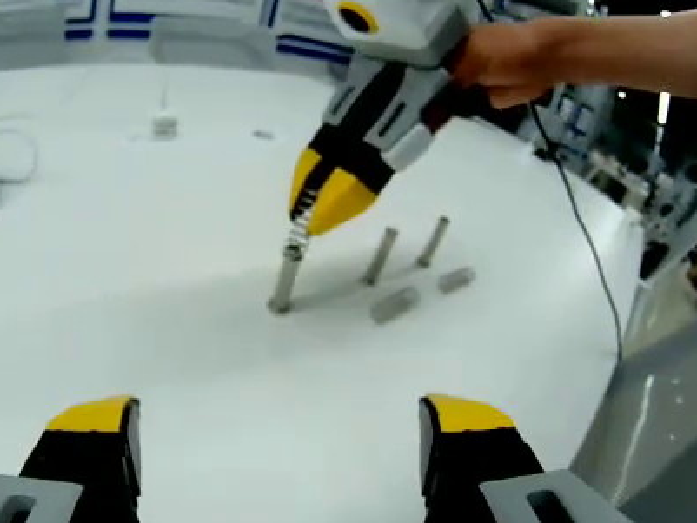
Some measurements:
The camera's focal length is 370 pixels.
> If you measured from the camera, how much farther would pixel [395, 310] be than pixel [16, 311]? Tell me briefly.
13.9 centimetres behind.
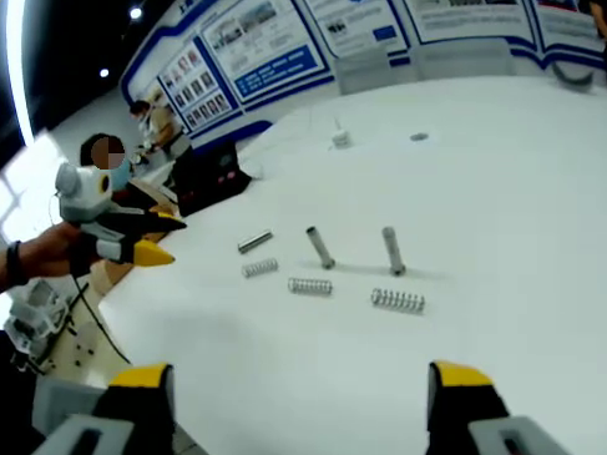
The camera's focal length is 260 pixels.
> If you measured from the camera, how much farther would pixel [207, 269] be than pixel [484, 233]? Tell me briefly.
17.9 centimetres behind.
